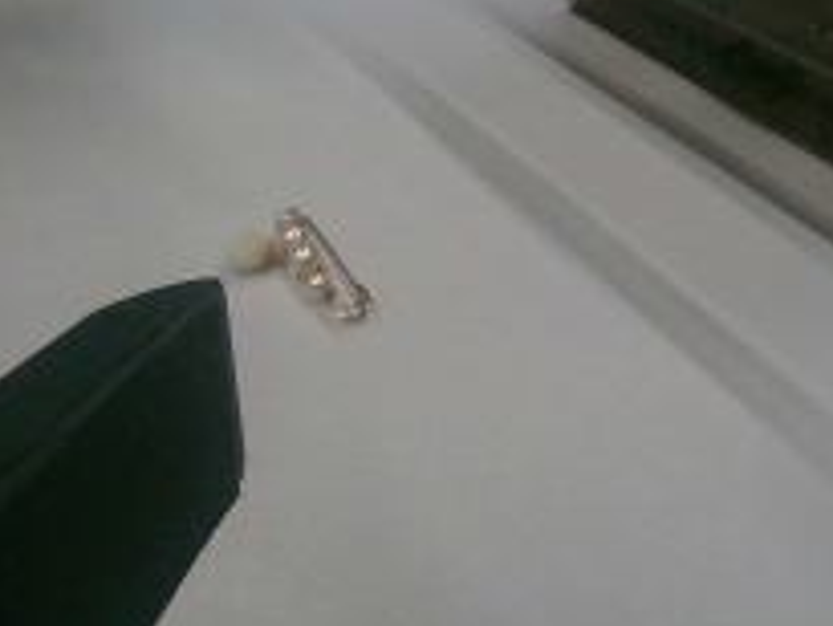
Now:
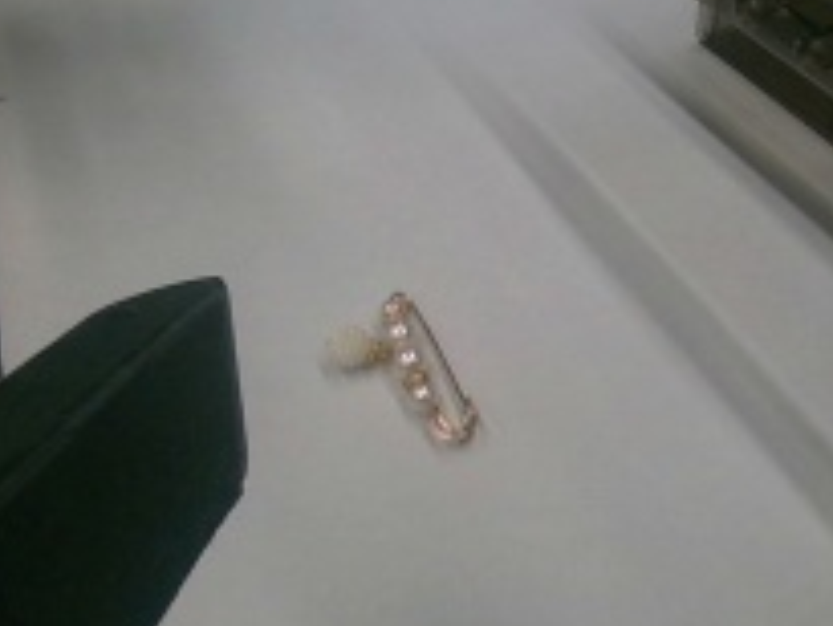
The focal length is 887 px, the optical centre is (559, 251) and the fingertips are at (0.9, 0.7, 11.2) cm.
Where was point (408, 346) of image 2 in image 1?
[303, 244]
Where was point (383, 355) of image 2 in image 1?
[279, 257]
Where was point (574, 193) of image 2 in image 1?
[455, 126]
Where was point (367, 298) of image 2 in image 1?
[261, 214]
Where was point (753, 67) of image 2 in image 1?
[619, 24]
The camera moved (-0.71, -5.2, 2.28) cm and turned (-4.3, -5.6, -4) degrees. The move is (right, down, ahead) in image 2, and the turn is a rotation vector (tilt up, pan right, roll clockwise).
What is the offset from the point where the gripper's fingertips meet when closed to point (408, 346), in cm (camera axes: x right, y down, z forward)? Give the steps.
Same point in image 1: (303, 244)
Lens distortion: small
Corrected for the turn = (303, 244) rotated by (4.3, 5.6, 4) degrees = (397, 164)
Disparity in y = 164 - 346 = -182 px
Pixels from centre = 164 - 251 = -87 px
Depth = (focal length * move down - pixels from centre * move ahead) / disparity = (887 * (-5.2) - (-87) * 2.28) / (-182) = (-4612.4 - (-198.36)) / (-182) = -4414.04 / (-182) = 24.3 cm
Right of the camera = (x - centre x) * depth / focal length = (408 - 559) * 24.3 / 887 = -4.1 cm
Down from the camera = (y - centre y) * depth / focal length = (346 - 251) * 24.3 / 887 = 2.6 cm
Offset = (right, down, depth) - fingertips = (-4.1, 2.6, 24.3) - (0.9, 0.7, 11.2) = (-5.0, 1.9, 13.1) cm
Between the fingers? no
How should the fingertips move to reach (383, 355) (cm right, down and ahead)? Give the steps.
Same point in image 1: (279, 257)
Lens distortion: small
Corrected for the turn = (279, 257) rotated by (4.3, 5.6, 4) degrees = (374, 175)
Disparity in y = 175 - 355 = -180 px
Pixels from centre = 175 - 251 = -76 px
Depth = (focal length * move down - pixels from centre * move ahead) / disparity = (887 * (-5.2) - (-76) * 2.28) / (-180) = (-4612.4 - (-173.28)) / (-180) = -4439.12 / (-180) = 24.7 cm
Right of the camera = (x - centre x) * depth / focal length = (383 - 559) * 24.7 / 887 = -4.9 cm
Down from the camera = (y - centre y) * depth / focal length = (355 - 251) * 24.7 / 887 = 2.9 cm
Offset = (right, down, depth) - fingertips = (-4.9, 2.9, 24.7) - (0.9, 0.7, 11.2) = (-5.8, 2.2, 13.5) cm
Between the fingers? no
